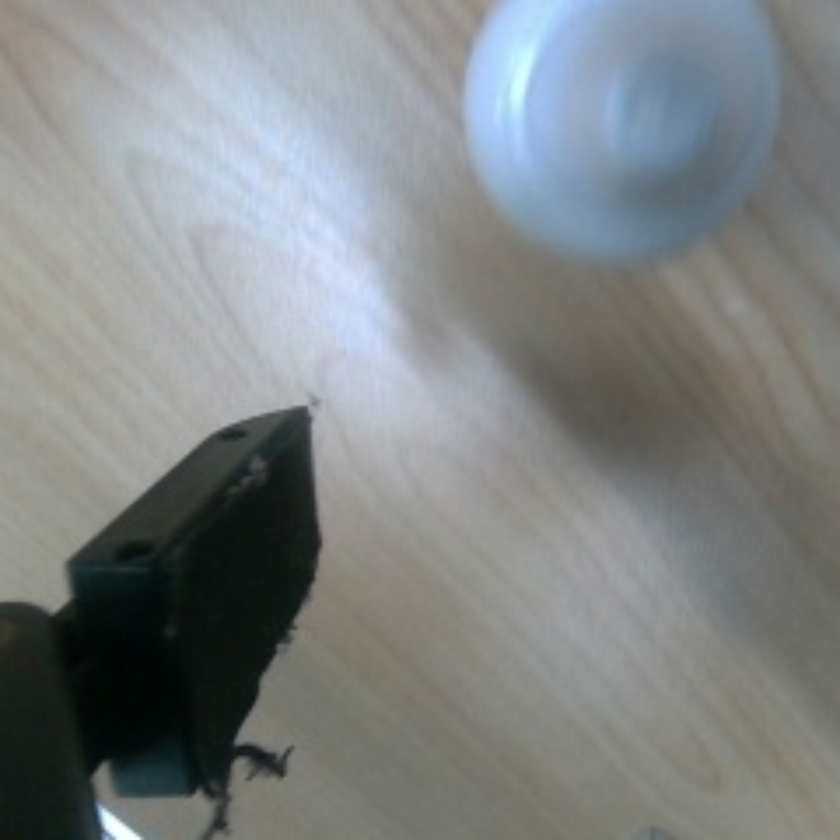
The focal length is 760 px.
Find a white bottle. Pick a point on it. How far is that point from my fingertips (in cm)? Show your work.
Where the fingertips would meet: at (587, 463), depth: about 11.2 cm
White bottle: at (624, 89), depth: about 11.7 cm
Ahead = object depth - fingertip depth = 11.7 - 11.2 = 0.5 cm
Right of the fingertips: about 0.6 cm
Down from the fingertips: about -5.8 cm
Straight-line distance = sqrt(ahead^2 + right^2 + down^2) = sqrt(0.5^2 + 0.6^2 + (-5.8)^2) = 5.9 cm
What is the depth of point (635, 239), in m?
0.13
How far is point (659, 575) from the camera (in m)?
0.15
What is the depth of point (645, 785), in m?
0.17
